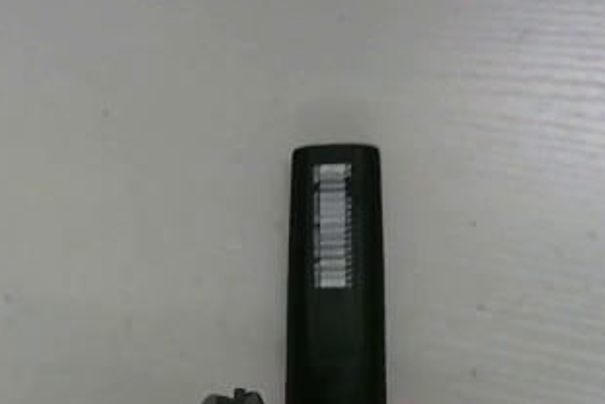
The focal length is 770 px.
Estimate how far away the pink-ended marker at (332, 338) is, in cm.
20.1
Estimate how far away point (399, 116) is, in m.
0.210
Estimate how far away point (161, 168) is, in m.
0.230
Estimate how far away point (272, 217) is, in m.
0.221
